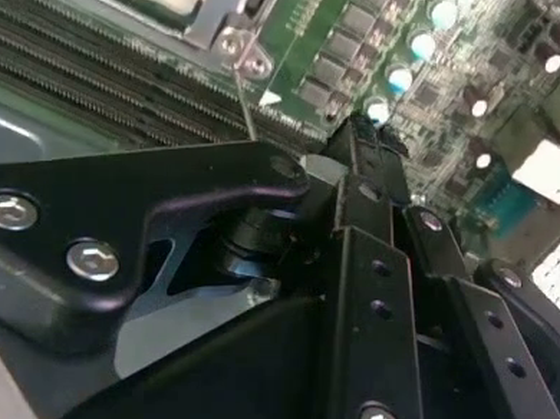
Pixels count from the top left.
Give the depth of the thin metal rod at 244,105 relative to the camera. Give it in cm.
21.0 centimetres.
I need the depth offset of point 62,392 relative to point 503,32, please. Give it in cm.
-11.8 centimetres.
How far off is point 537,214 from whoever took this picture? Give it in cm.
20.5 centimetres.
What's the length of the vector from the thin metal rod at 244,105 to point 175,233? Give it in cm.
12.5 centimetres.
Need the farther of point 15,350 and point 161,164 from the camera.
Point 161,164.
